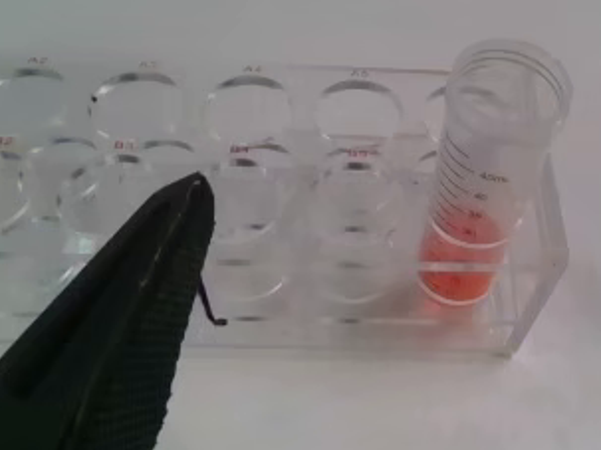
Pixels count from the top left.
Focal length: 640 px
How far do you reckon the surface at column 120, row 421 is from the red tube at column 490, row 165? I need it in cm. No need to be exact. 11
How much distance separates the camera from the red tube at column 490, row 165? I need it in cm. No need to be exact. 16
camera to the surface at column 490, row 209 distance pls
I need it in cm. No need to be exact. 18
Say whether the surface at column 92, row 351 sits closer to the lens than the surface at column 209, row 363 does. yes
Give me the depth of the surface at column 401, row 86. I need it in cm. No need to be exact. 22
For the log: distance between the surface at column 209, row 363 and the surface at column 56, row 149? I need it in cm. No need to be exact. 9
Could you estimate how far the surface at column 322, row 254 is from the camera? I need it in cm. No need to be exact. 20
